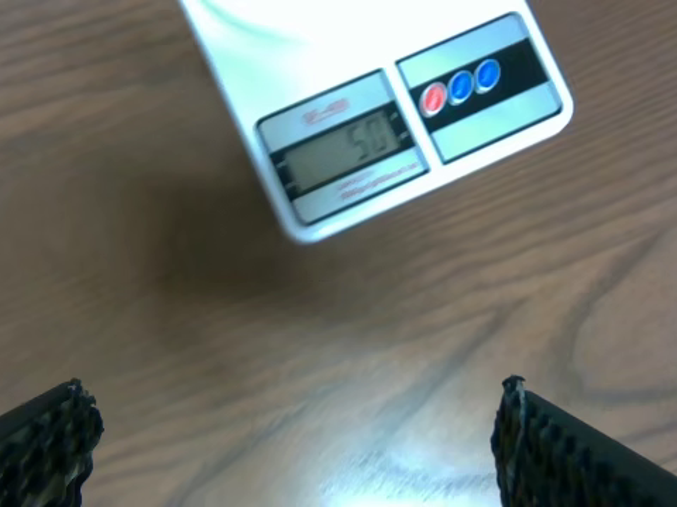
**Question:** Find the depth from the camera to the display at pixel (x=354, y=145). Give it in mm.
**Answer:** 215

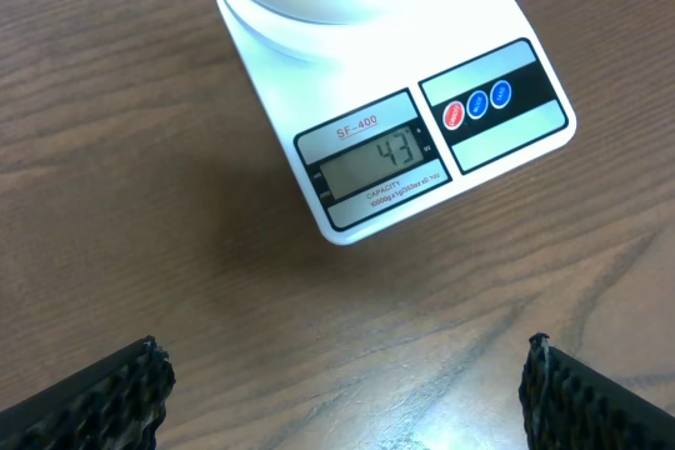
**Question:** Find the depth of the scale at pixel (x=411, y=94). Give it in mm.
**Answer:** 216

